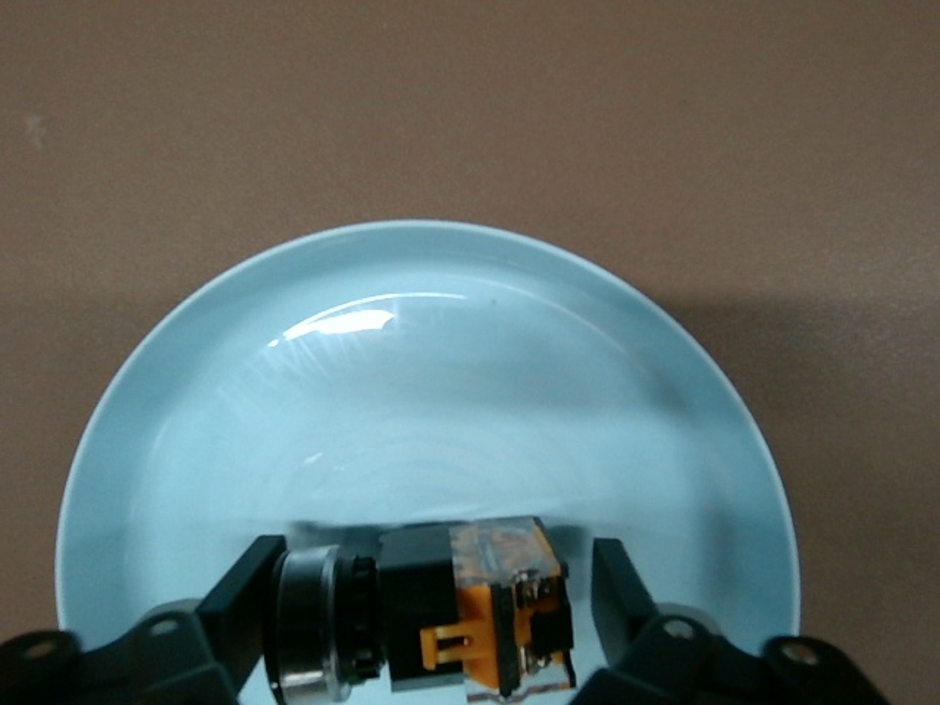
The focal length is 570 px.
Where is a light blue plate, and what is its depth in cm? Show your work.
Pixel: (409, 370)
Endpoints: (91, 422), (774, 468)
Span in pixels = √((774 - 91)² + (468 - 422)²) = 685 px
Actual span ≈ 16.8 cm
Depth = focal length × actual span / span in pixels = 570 × 16.8 / 685 = 14.0 cm
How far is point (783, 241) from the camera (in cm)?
14.8
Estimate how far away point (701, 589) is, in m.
0.147
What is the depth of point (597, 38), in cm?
14.7
